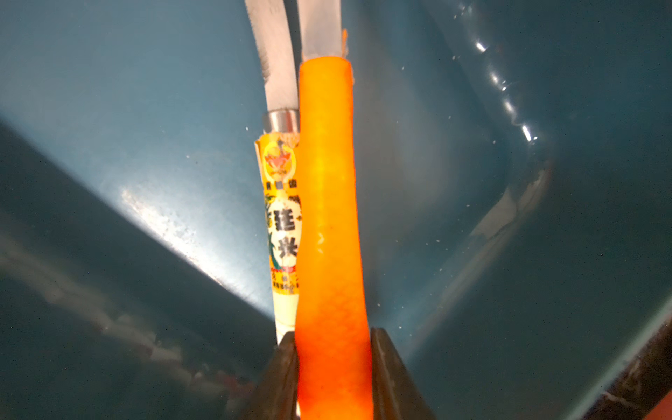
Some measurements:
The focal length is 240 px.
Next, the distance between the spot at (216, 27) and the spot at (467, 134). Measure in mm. 128 millimeters
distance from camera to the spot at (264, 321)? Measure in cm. 12 centimeters
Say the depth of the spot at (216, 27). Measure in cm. 10 centimeters
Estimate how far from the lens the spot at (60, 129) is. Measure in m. 0.09 meters
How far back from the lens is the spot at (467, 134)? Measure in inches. 5 inches
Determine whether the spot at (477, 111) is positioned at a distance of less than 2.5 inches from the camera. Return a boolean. false
